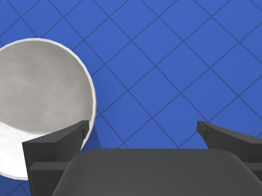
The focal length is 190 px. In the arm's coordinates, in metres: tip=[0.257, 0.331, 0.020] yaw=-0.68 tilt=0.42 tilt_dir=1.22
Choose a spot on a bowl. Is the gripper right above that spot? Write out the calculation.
Bowl: pixel (40, 97)
Going straight down, the gripper lands at: (147, 122)
Offset right in the picture ≈ -0.148 m
Offset up in the picture ≈ 0.033 m
Picture right, in the arm's axes = (cos(yaw), sin(yaw)) = (cos(-0.68), sin(-0.68)) = (0.778, -0.629)
Picture up, in the arm's axes = (-sin(yaw), cos(yaw)) = (0.629, 0.778)
Move = offset right × picture right + offset up × picture up = -0.148 × (0.778, -0.629) + 0.033 × (0.629, 0.778) = (-0.094, 0.119) m
Goal = tip + move = (0.257, 0.331) + (-0.094, 0.119) = (0.163, 0.450) m
Distance to move = √((-0.094)² + 0.119²) = 0.152 m
Lined up (within 0.02 m)? 0.152 ≥ 0.02, so no
